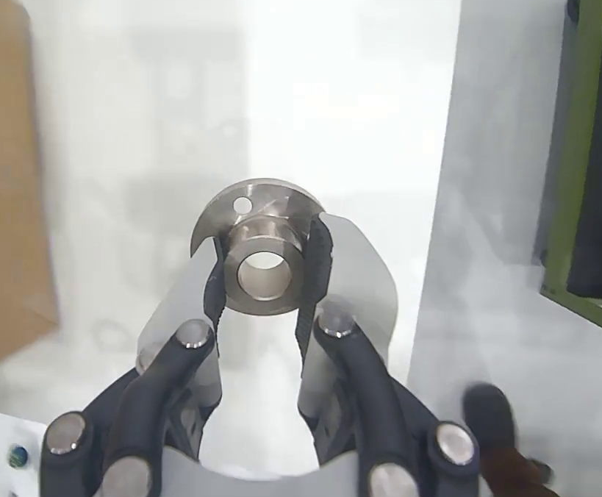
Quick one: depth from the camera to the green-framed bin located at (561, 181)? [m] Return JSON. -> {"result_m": 0.665}
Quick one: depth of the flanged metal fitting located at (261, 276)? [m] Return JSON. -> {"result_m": 0.132}
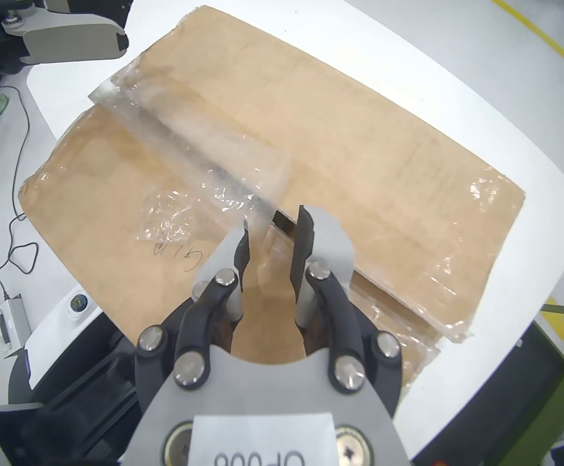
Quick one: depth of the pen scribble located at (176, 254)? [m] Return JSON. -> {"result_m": 0.140}
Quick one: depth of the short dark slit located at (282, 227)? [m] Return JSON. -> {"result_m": 0.138}
